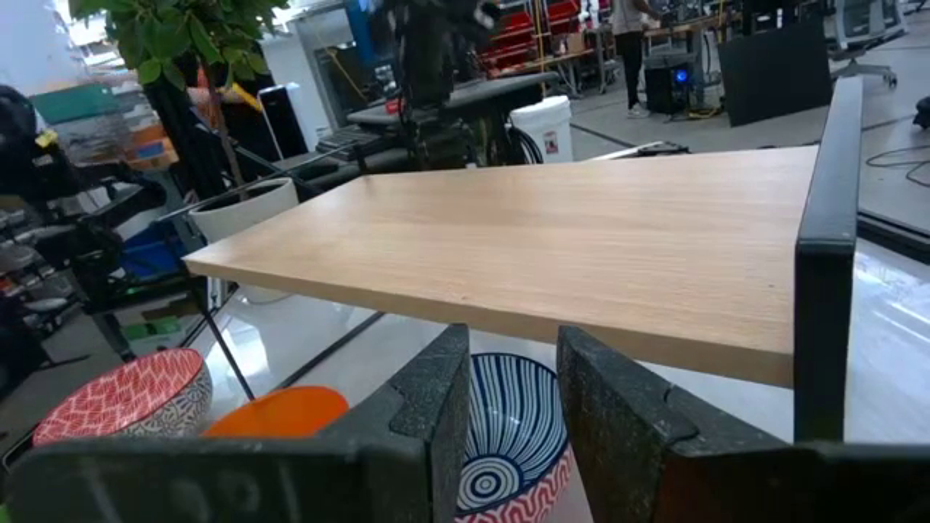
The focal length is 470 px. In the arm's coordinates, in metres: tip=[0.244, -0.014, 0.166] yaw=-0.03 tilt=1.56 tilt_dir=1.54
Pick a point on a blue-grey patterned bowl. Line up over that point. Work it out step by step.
Blue-grey patterned bowl: pixel (507, 427)
Where the gripper would land: (543, 469)
Gap right in the image ≈ -0.023 m
Gap up in the image ≈ 0.160 m
Image right, in the arm's axes = (cos(yaw), sin(yaw)) = (cos(-0.03), sin(-0.03)) = (1.000, -0.030)
Image up, in the arm's axes = (-sin(yaw), cos(yaw)) = (0.030, 1.000)
Move = gap right · image right + gap up · image up = -0.023 · (1.000, -0.030) + 0.160 · (0.030, 1.000) = (-0.018, 0.161) m
Goal = tip + move = (0.244, -0.014) + (-0.018, 0.161) = (0.226, 0.147) m
Distance to move = √((-0.018)² + 0.161²) = 0.162 m
Lined up already (within 0.02 m)? 0.162 ≥ 0.02, so no
